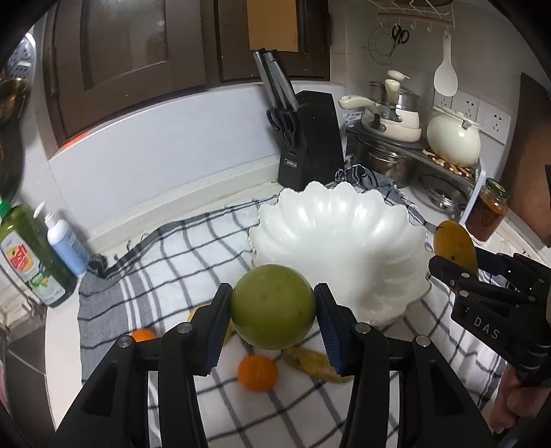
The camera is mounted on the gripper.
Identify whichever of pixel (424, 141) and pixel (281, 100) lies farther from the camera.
pixel (424, 141)
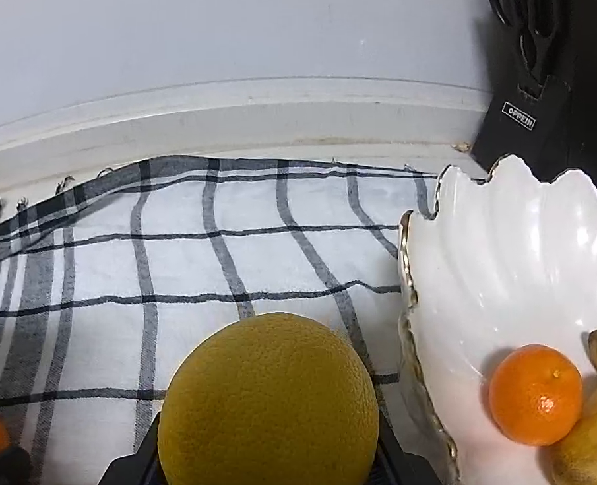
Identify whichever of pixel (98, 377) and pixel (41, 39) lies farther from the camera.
pixel (41, 39)
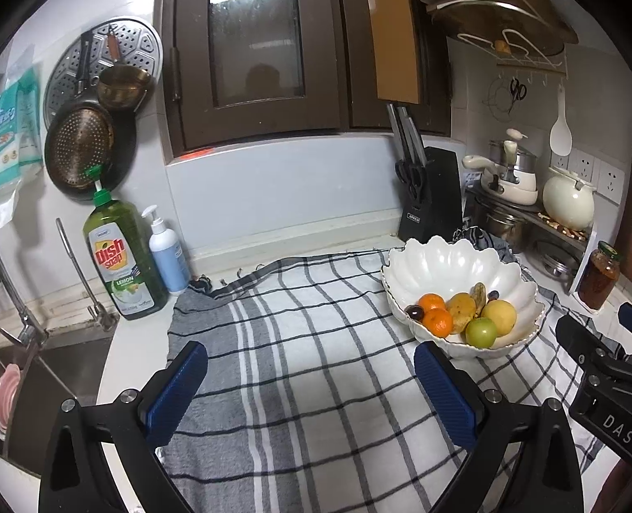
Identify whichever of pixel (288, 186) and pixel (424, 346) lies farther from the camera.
pixel (288, 186)
